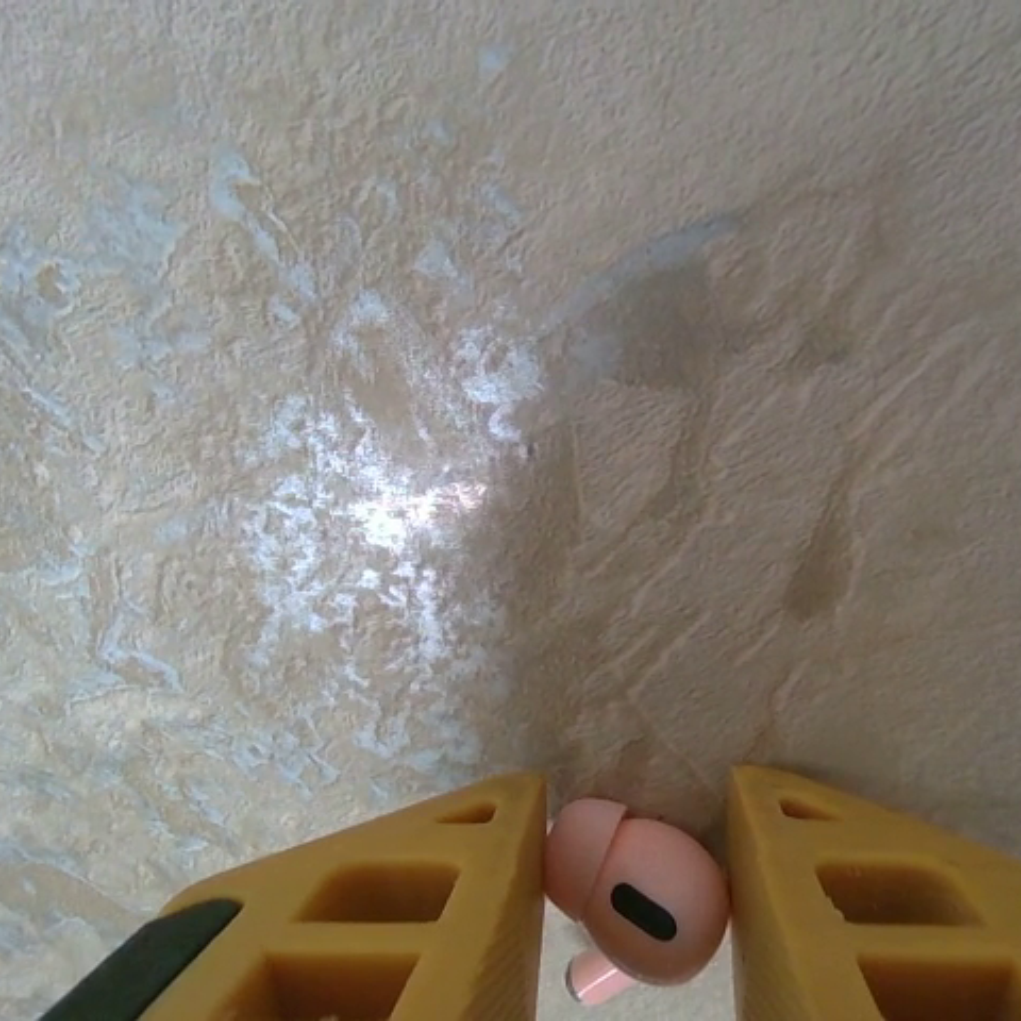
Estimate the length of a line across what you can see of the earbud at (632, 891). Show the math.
Physical span ≈ 1.7 cm
Edges: (562, 907), (719, 872)
Span in the image = sqrt((719 - 562)^2 + (907 - 872)^2) = 161 px
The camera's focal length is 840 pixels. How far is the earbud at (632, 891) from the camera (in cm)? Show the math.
Depth = focal length * physical span / span in the image = 840 * 1.7 / 161 = 8.9 cm
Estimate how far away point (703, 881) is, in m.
0.088
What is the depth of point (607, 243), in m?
0.067
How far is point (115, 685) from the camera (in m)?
0.102
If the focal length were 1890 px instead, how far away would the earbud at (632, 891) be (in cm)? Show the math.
Depth = focal length * physical span / span in the image = 1890 * 1.7 / 161 = 20.0 cm
